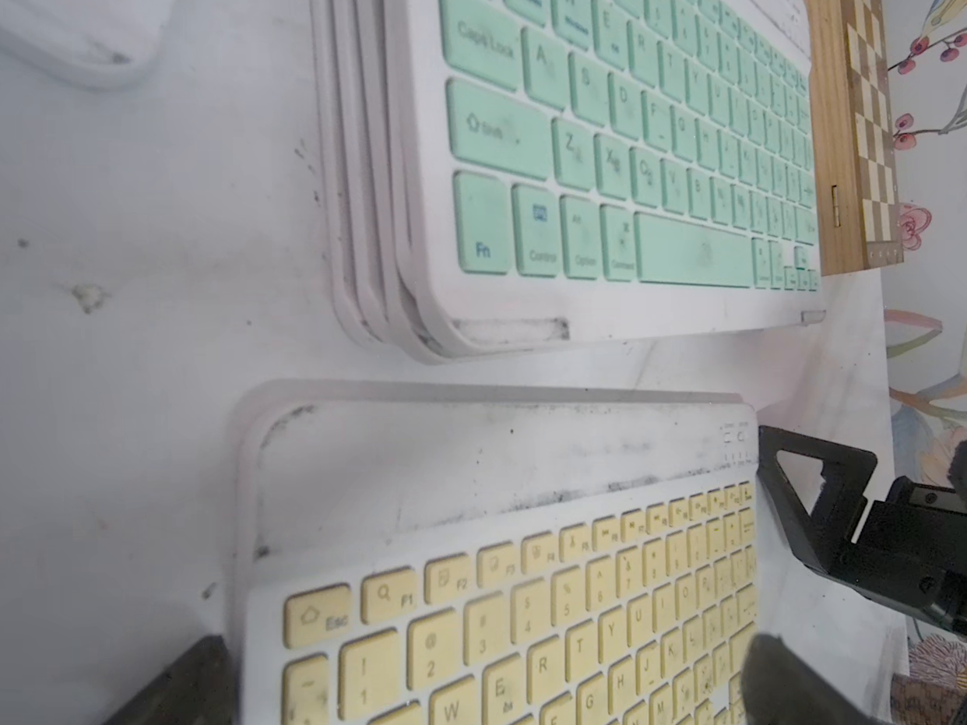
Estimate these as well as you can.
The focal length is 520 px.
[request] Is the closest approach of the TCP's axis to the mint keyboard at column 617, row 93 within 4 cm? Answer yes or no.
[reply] no
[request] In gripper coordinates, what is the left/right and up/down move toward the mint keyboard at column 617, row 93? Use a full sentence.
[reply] Aligning the claw with the mint keyboard at column 617, row 93 in the gripper frame takes 3.4 cm right and 8.7 cm up.
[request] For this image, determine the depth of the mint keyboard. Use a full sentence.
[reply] The camera is separated from the mint keyboard by 14.1 cm.
